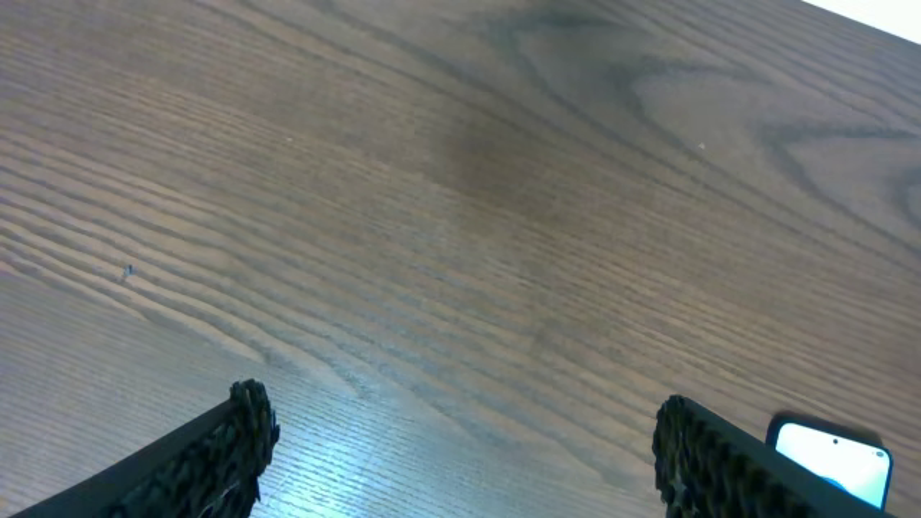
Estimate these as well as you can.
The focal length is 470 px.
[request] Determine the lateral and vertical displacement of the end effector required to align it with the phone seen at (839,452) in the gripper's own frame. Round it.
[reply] Right: 23 centimeters, down: 16 centimeters.
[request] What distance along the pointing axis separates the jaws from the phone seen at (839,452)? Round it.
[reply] Approximately 13 centimeters.
